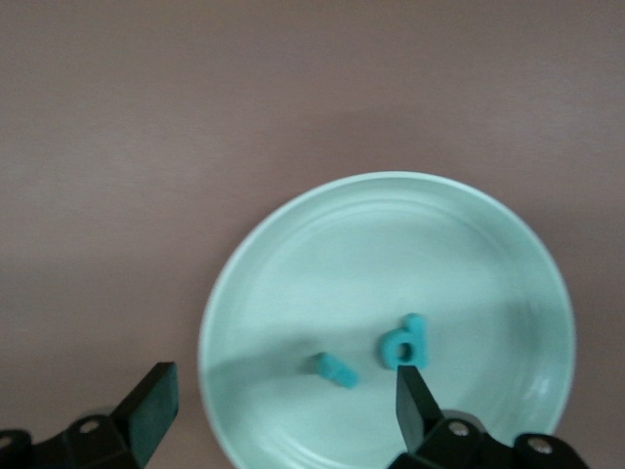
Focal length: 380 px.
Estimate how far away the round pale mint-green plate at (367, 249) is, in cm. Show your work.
Real span: about 19.2 cm
Edges: (200, 353), (563, 285)
Span in the image = sqrt((563 - 200)^2 + (353 - 285)^2) = 369 px
Distance = focal length * real span / span in the image = 380 * 19.2 / 369 = 19.8 cm
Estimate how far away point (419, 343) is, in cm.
21.6
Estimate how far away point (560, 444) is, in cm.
9.6
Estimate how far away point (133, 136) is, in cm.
20.8
